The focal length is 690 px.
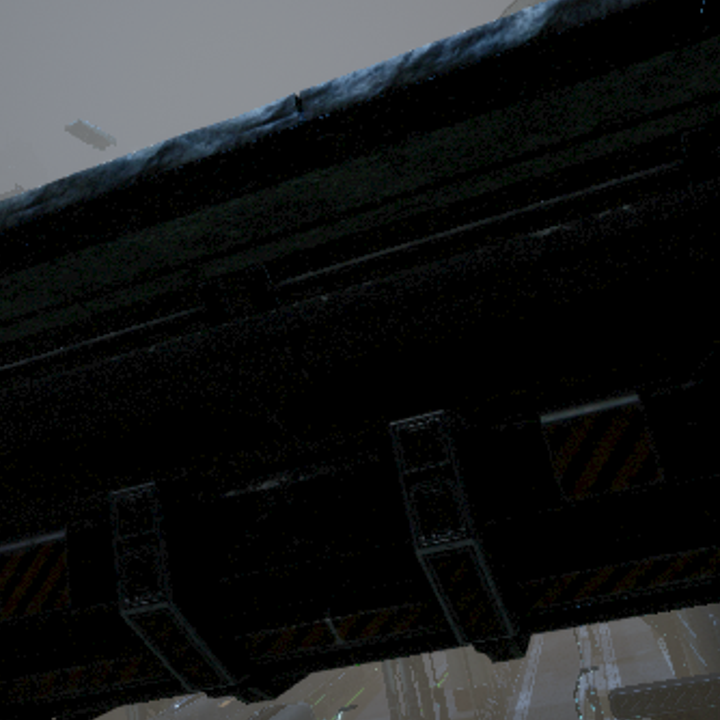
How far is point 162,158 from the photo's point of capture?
2231mm

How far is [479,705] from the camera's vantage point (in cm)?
3601

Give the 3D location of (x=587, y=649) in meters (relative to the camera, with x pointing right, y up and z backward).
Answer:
(15.64, -19.67, -48.14)

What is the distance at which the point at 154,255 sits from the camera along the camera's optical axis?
3029 millimetres

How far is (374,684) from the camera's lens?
57.4 metres

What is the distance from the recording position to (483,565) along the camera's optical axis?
2.76 meters

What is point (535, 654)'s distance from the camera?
50300mm

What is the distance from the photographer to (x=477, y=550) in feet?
8.89

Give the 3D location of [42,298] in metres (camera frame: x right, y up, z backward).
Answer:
(-1.48, 0.30, -3.24)

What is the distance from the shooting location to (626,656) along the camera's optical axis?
44186 millimetres

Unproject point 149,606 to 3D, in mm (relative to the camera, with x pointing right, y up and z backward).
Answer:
(-891, -1040, -3037)

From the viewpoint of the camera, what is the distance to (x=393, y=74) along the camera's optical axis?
80.1 inches
